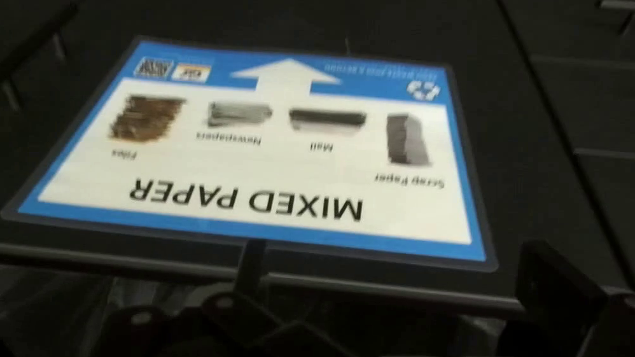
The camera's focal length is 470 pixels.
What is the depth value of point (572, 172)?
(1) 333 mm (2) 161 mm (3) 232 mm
(1)
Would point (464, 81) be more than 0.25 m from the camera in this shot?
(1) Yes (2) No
(1)
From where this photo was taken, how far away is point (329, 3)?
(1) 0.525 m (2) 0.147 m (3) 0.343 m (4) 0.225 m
(1)
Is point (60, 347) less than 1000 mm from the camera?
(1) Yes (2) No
(1)
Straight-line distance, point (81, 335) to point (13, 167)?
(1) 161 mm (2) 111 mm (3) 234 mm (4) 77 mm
(3)
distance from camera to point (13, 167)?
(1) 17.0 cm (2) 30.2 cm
(2)
